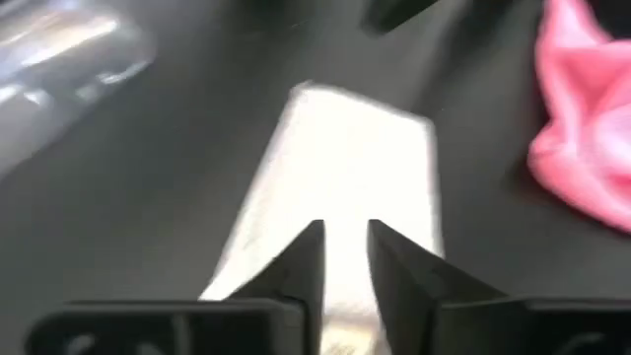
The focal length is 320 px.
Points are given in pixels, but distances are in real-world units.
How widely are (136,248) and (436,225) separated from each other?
0.651ft

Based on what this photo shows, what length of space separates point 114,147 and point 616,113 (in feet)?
1.30

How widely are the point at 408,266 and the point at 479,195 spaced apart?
0.20 meters

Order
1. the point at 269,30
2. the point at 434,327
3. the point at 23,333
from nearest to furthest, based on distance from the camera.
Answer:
the point at 434,327, the point at 23,333, the point at 269,30

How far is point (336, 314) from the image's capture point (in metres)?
0.19

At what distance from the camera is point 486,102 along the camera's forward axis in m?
0.29

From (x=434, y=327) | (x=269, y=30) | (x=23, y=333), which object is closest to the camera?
(x=434, y=327)

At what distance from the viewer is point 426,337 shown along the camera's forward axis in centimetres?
6.1

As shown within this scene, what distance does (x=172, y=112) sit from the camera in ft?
0.79

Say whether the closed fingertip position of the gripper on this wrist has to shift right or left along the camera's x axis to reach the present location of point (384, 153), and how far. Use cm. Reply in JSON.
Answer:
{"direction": "right", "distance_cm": 4.1}

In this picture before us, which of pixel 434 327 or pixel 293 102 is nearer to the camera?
pixel 434 327

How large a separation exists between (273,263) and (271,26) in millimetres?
283

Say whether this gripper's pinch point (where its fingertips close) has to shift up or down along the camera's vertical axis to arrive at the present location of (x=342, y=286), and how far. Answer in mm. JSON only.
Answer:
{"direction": "down", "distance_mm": 46}

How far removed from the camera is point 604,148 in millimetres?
256

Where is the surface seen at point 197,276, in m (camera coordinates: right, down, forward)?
(-0.073, 0.058, 0.192)

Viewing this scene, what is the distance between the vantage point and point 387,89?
0.28 metres

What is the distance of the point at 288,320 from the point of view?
4.2cm

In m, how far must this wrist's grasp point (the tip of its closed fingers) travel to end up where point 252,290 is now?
0.05

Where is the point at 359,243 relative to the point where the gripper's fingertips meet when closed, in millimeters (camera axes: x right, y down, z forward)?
(17, 22, 99)

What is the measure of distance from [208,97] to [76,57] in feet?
0.37

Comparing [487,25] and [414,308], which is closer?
[414,308]

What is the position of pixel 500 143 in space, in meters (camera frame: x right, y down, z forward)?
(0.156, -0.031, 0.271)

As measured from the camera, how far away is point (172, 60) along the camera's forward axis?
0.27 metres

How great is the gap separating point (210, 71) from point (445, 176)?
0.21 meters

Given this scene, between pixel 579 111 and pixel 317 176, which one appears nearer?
pixel 317 176

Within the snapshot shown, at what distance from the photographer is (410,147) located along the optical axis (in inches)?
9.97

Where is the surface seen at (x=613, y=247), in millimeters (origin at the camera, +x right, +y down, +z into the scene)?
(222, 50, 236)
